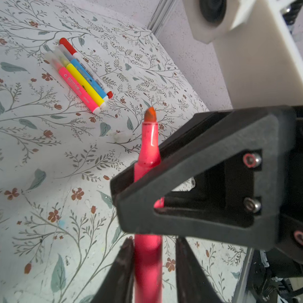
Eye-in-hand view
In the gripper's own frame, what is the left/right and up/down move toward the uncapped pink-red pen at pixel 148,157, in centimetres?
left by 0 / up by 5

